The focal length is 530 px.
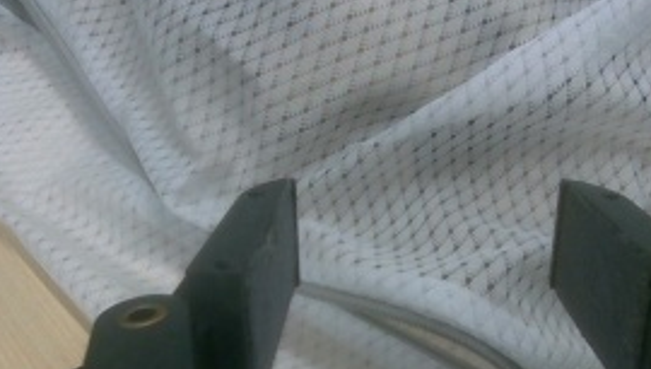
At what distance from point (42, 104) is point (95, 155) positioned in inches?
1.80

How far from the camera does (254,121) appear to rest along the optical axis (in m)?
0.192

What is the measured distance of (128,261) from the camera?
21.0cm

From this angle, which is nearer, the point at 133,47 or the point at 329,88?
the point at 329,88

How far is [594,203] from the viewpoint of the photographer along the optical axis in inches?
3.39

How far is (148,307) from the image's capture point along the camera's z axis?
7.1cm

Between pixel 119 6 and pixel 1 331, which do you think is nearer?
pixel 1 331

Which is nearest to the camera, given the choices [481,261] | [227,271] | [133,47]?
[227,271]

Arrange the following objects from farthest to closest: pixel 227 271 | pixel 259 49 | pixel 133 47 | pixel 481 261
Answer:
1. pixel 133 47
2. pixel 259 49
3. pixel 481 261
4. pixel 227 271

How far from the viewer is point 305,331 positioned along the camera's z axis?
19.1 centimetres

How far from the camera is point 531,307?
0.161 meters

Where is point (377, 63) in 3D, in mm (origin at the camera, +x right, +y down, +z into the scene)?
(18, -41, 177)

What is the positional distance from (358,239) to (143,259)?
0.088 meters

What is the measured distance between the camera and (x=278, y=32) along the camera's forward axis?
186 mm

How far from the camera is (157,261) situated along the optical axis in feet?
0.687

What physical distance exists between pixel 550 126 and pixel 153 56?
14.8 centimetres

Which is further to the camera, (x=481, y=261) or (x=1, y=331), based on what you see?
(x=1, y=331)

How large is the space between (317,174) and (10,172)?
142 mm

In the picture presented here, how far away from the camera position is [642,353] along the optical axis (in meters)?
0.070

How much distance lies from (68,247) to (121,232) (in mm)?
20

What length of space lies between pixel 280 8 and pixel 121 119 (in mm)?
88

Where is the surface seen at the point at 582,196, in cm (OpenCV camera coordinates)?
(4.6, 0.2, 9.0)

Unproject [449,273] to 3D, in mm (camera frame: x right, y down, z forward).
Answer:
(39, 28, 160)
